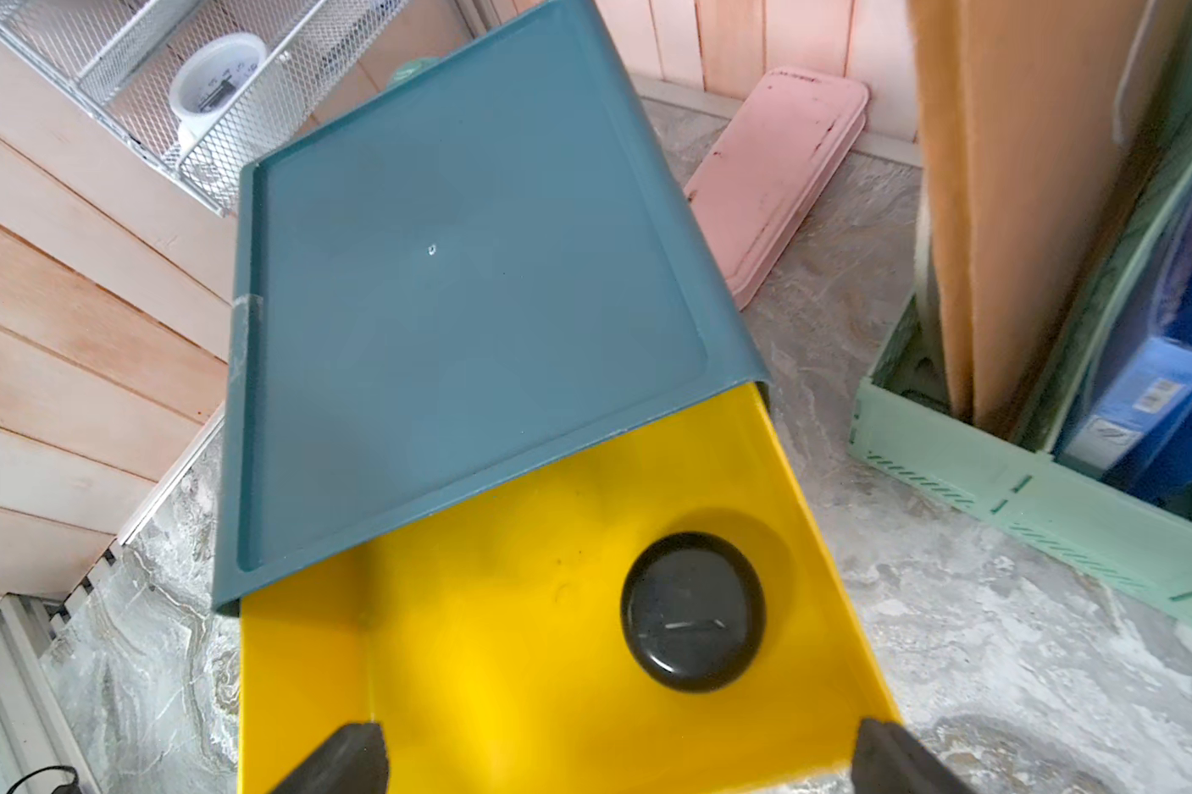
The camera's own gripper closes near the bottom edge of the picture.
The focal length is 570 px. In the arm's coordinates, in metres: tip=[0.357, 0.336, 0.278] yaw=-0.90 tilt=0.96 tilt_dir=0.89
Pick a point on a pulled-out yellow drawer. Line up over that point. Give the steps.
Pulled-out yellow drawer: at (493, 647)
Where the gripper would land: (716, 742)
Gap right in the picture ≈ -0.081 m
Gap up in the picture ≈ 0.028 m
Picture right, in the arm's axes = (cos(yaw), sin(yaw)) = (cos(-0.90), sin(-0.90)) = (0.622, -0.783)
Picture up, in the arm's axes = (-sin(yaw), cos(yaw)) = (0.783, 0.622)
Move = gap right × picture right + gap up × picture up = -0.081 × (0.622, -0.783) + 0.028 × (0.783, 0.622) = (-0.028, 0.081) m
Target = tip + move = (0.357, 0.336) + (-0.028, 0.081) = (0.329, 0.417) m
Length of the move = √((-0.028)² + 0.081²) = 0.086 m
Lined up before the move (within 0.02 m)? 0.086 ≥ 0.02, so no
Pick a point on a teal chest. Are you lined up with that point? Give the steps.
Teal chest: at (457, 280)
Where the gripper would land: (716, 742)
Gap right in the picture ≈ -0.073 m
Gap up in the picture ≈ 0.137 m
Picture right, in the arm's axes = (cos(yaw), sin(yaw)) = (cos(-0.90), sin(-0.90)) = (0.622, -0.783)
Picture up, in the arm's axes = (-sin(yaw), cos(yaw)) = (0.783, 0.622)
Move = gap right × picture right + gap up × picture up = -0.073 × (0.622, -0.783) + 0.137 × (0.783, 0.622) = (0.062, 0.142) m
Target = tip + move = (0.357, 0.336) + (0.062, 0.142) = (0.419, 0.478) m
Length of the move = √(0.062² + 0.142²) = 0.155 m
Lined up (within 0.02 m)? 0.155 ≥ 0.02, so no
